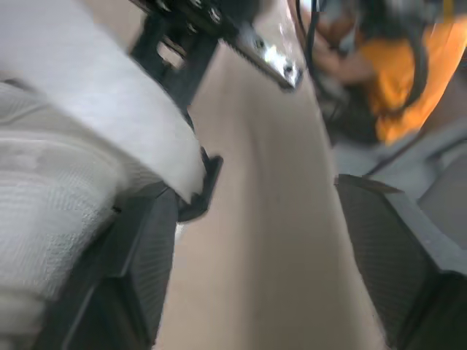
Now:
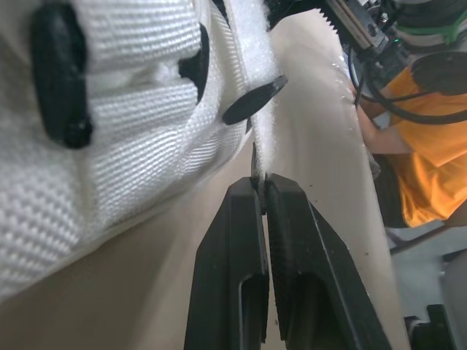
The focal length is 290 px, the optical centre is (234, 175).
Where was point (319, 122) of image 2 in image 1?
[274, 107]
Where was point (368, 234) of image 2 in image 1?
[333, 203]
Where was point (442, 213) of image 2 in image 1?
[415, 123]
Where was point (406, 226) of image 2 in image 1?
[384, 145]
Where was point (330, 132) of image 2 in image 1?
[286, 112]
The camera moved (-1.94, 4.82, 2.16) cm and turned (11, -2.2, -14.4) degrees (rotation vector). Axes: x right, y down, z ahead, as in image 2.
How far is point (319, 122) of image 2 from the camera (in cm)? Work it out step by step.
Same point in image 1: (274, 107)
Lens distortion: small
Corrected for the turn = (274, 107) rotated by (-11, 2.2, 14.4) degrees = (293, 176)
Shift in y = 176 - 122 = 54 px
Pixels from centre = 176 - 175 = 1 px
Depth = (focal length × move down - pixels from centre × move ahead) / shift = (290 × 4.82 - 1 × 2.16) / 54 = (1397.8 - 2.16) / 54 = 1395.64 / 54 = 25.8 cm
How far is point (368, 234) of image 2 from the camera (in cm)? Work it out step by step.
Same point in image 1: (333, 203)
Lens distortion: small
Corrected for the turn = (333, 203) rotated by (-11, 2.2, 14.4) degrees = (333, 288)
Shift in y = 288 - 234 = 54 px
Pixels from centre = 288 - 175 = 113 px
Depth = (focal length × move down - pixels from centre × move ahead) / shift = (290 × 4.82 - 113 × 2.16) / 54 = (1397.8 - 244.08) / 54 = 1153.72 / 54 = 21.4 cm
